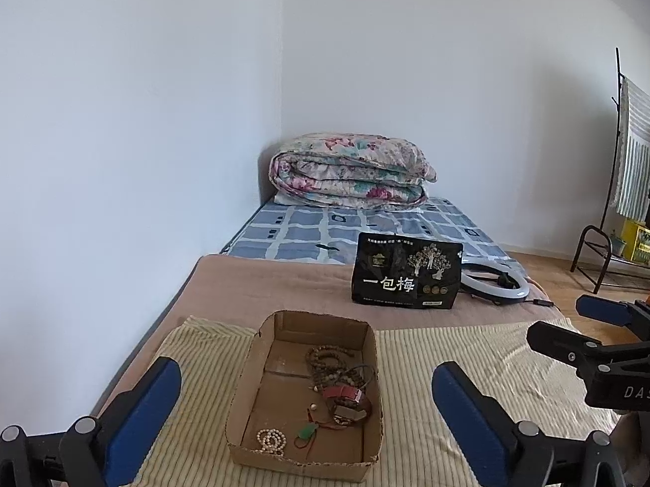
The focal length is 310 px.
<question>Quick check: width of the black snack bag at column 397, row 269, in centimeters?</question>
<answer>Something like 15 centimeters.</answer>
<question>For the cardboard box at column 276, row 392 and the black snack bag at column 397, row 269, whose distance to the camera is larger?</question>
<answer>The black snack bag is the more distant one.</answer>
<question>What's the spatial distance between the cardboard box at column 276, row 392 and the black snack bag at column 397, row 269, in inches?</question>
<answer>It comes to 14 inches.</answer>
